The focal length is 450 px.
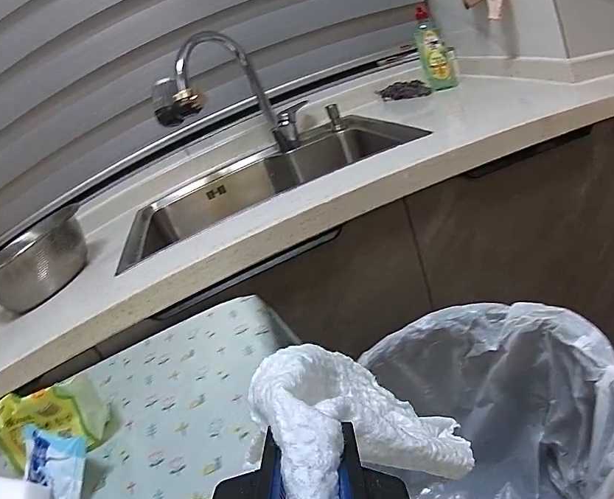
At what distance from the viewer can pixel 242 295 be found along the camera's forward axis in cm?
64.3

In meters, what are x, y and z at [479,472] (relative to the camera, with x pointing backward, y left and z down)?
(-0.468, -0.208, 0.259)

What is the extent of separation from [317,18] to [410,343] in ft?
3.323

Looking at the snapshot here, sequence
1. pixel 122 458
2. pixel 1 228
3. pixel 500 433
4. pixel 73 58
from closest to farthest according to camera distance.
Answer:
pixel 122 458, pixel 500 433, pixel 73 58, pixel 1 228

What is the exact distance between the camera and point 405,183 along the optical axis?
2.118ft

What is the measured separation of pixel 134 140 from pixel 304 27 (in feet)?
1.744

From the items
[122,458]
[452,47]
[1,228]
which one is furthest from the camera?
[452,47]

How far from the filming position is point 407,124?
860 mm

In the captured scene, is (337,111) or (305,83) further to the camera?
(305,83)

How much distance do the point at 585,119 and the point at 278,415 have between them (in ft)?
2.687

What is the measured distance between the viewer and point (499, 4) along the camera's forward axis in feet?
2.750

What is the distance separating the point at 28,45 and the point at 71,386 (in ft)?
3.216

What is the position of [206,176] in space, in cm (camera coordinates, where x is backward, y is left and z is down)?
(-109.8, 24.3, -18.3)

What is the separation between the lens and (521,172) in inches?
27.65

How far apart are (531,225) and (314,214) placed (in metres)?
0.403

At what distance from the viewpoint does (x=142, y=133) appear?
1112mm

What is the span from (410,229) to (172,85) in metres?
0.517

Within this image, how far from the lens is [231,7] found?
1.057 meters

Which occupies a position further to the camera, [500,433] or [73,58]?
[73,58]

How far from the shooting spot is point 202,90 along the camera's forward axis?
3.688ft

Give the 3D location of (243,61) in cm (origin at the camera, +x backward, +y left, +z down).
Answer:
(-94.9, 13.8, -42.1)

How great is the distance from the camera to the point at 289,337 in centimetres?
59.3

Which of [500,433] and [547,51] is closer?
[500,433]
